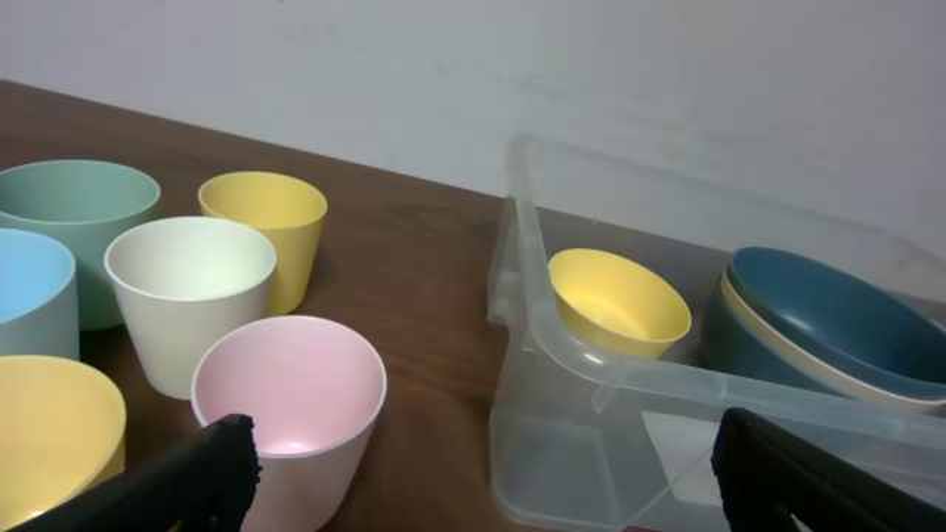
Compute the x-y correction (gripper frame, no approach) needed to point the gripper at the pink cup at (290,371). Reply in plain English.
Shift 3.6 in left and 3.1 in down.

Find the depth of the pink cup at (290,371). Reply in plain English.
Roughly 9.3 in from the viewpoint.

